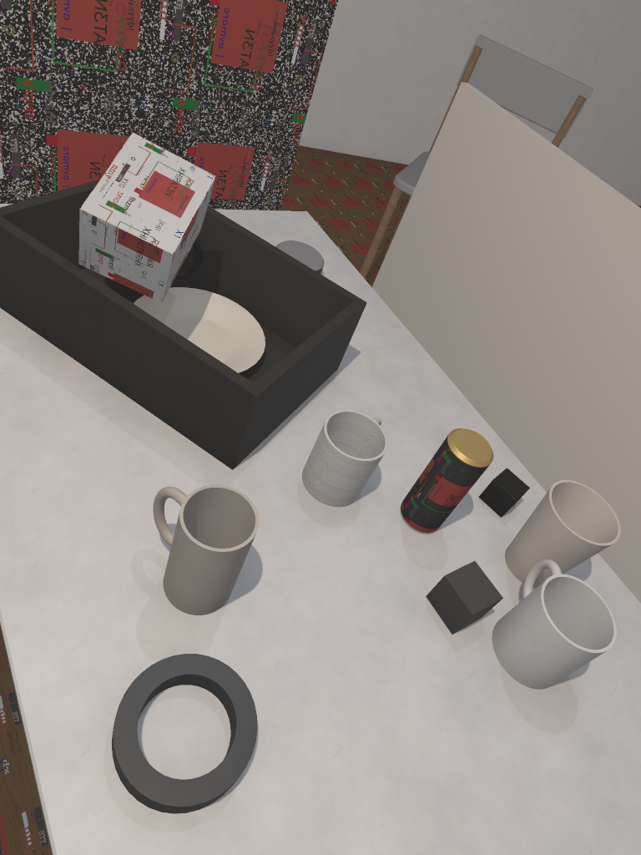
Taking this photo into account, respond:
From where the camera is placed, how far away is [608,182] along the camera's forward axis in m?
4.01

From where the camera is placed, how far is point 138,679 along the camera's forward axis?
0.47 m

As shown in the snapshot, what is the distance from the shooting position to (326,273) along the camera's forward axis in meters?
1.02

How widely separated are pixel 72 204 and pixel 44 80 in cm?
29.6

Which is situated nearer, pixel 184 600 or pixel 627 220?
pixel 184 600

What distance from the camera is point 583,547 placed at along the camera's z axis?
1.989ft

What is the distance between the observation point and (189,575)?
0.49 meters

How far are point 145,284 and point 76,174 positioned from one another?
470 mm

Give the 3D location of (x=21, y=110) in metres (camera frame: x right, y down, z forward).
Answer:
(-0.457, -0.484, 0.892)

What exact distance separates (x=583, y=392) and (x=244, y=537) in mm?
750

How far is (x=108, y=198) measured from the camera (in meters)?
0.62

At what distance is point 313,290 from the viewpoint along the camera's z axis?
784mm

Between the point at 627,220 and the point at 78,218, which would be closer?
the point at 78,218

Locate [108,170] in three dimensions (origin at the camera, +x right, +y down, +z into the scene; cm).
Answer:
(-22.9, -27.7, 63.0)

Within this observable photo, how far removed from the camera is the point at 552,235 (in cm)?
102.4

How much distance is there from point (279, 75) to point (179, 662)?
3.274 feet

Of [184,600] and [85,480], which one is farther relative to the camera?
[85,480]
